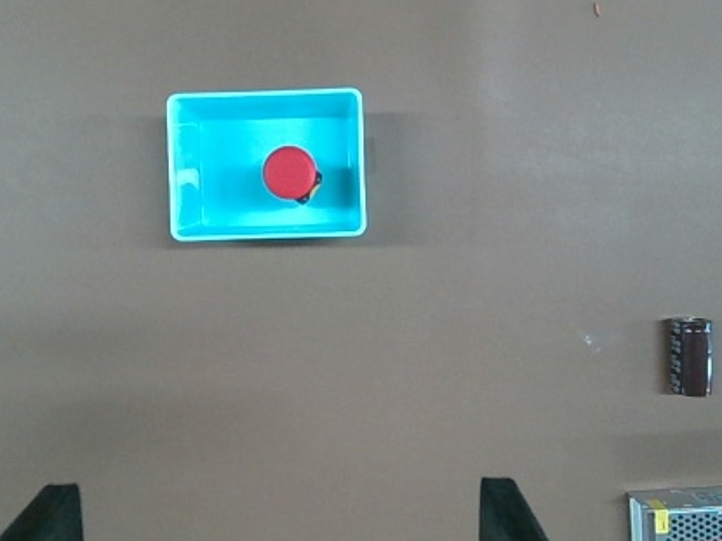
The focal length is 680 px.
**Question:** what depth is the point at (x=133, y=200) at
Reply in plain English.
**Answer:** About 0.555 meters from the camera.

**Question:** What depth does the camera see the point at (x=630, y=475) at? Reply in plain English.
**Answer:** 0.583 meters, roughly.

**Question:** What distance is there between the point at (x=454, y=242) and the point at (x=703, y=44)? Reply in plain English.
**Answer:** Around 0.264 meters.

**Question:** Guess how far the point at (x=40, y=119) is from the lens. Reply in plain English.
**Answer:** 0.548 meters from the camera.

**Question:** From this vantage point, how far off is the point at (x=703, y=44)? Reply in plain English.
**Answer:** 0.563 meters from the camera.

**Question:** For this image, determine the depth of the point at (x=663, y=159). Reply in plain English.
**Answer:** The point at (x=663, y=159) sits about 0.568 meters away.

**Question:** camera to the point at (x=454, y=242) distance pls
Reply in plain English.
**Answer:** Somewhere near 0.566 meters.

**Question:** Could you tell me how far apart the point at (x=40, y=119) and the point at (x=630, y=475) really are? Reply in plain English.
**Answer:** Roughly 0.580 meters in a straight line.

